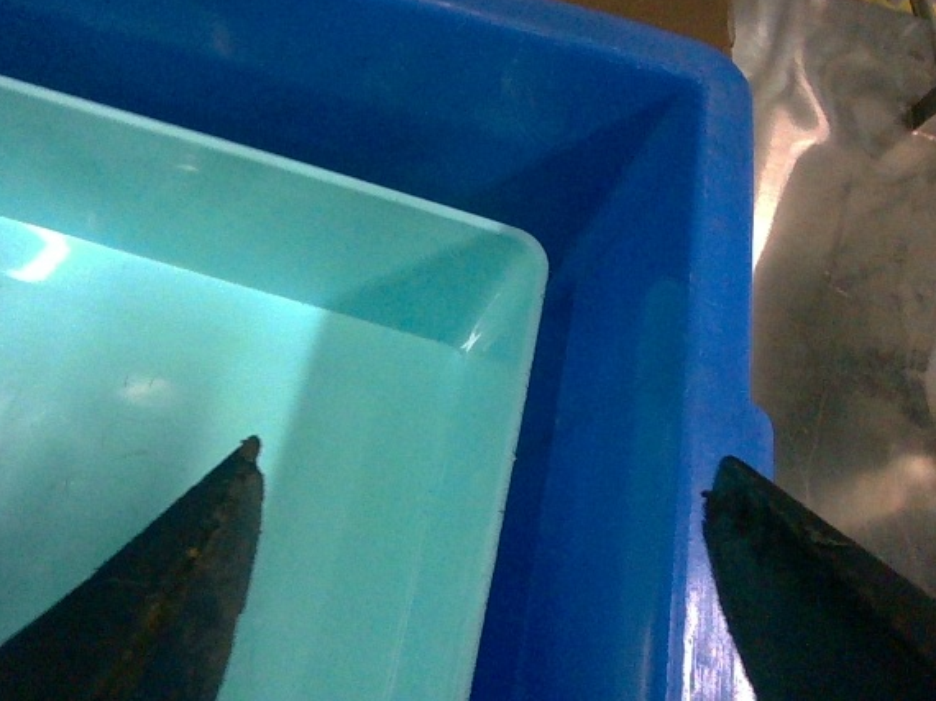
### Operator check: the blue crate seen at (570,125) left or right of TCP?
right

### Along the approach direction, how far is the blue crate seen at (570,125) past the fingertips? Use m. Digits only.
0.148

